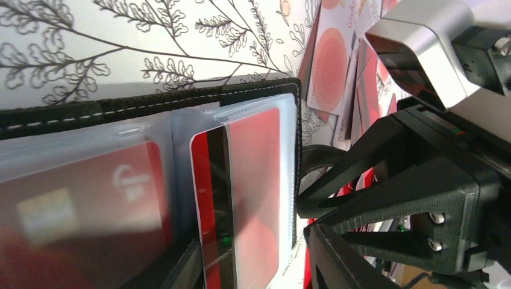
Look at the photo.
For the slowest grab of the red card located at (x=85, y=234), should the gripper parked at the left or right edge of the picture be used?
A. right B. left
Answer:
A.
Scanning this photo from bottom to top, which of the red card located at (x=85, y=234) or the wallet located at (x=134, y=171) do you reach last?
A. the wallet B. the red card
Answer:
A.
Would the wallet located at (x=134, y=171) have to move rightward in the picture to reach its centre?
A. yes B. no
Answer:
A.
